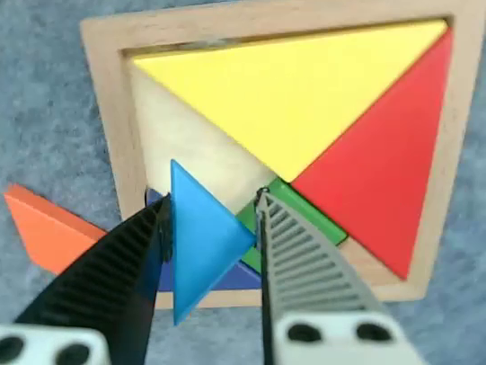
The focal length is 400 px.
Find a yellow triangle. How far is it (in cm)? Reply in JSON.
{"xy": [283, 95], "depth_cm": 13.1}
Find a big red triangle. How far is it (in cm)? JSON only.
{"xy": [366, 181], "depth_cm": 14.4}
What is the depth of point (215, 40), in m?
0.125
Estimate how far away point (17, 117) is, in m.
0.147
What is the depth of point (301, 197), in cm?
14.8
